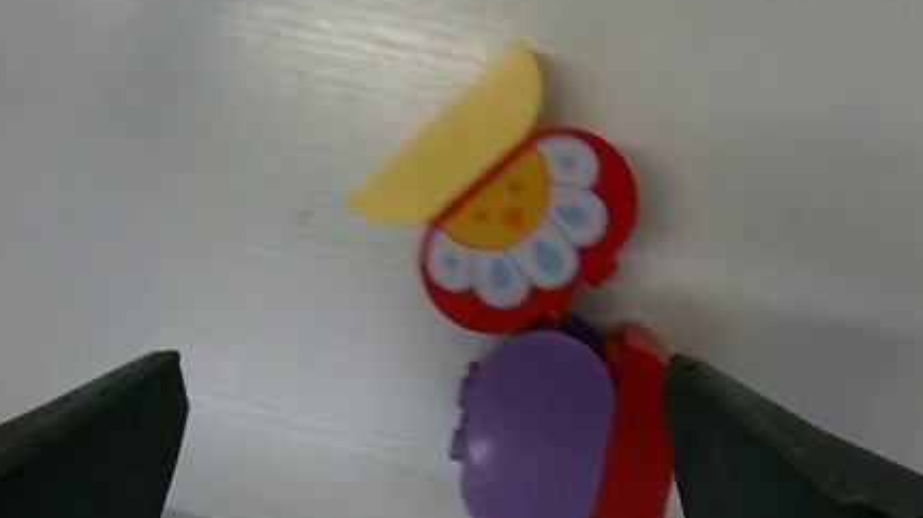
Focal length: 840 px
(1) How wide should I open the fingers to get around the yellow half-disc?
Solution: 0.8 inches.
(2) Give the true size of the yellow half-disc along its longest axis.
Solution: 2.3 inches.
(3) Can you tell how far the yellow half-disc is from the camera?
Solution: 8.8 inches.
